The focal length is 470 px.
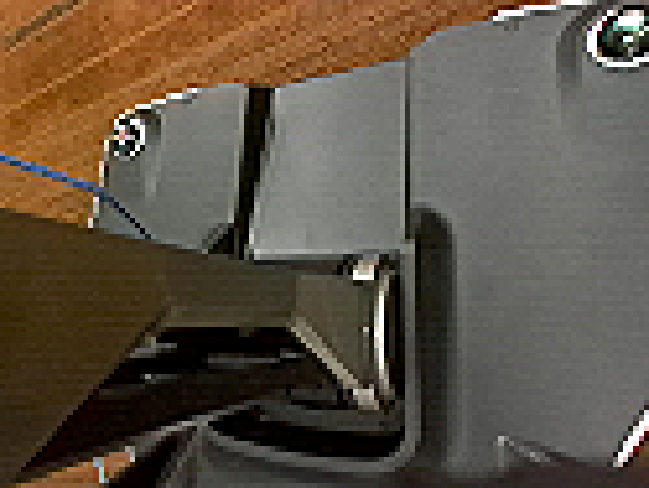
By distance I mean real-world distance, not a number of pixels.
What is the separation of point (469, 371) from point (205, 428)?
0.25 metres

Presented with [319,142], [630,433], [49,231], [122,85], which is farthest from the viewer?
[122,85]

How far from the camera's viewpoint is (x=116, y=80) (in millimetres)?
983

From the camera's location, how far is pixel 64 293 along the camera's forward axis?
0.13m

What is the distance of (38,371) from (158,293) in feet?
0.15

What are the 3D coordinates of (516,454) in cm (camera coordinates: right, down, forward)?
(4.2, 4.6, 10.6)

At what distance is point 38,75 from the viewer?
1.07m

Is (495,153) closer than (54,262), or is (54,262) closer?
(54,262)

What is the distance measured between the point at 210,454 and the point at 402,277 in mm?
254

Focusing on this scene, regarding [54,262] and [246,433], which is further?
[246,433]

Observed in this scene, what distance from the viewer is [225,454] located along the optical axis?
0.43 m

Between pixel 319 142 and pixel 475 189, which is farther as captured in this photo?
pixel 319 142

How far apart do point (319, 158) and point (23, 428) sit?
45.1cm

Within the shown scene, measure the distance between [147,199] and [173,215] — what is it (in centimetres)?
5.1

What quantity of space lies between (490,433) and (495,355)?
0.194ft

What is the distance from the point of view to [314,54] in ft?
2.65

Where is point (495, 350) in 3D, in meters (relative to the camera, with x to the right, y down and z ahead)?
(0.135, 0.085, 0.387)

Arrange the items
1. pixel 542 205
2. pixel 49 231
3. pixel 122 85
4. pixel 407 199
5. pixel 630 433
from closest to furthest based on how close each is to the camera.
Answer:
1. pixel 49 231
2. pixel 630 433
3. pixel 542 205
4. pixel 407 199
5. pixel 122 85

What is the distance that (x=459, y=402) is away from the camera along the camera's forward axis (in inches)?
14.97

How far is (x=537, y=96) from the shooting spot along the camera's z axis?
1.405 feet

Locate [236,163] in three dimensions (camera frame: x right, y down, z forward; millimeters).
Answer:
(-102, -93, 533)

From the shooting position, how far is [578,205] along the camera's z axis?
0.40 metres

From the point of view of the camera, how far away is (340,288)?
0.30 m
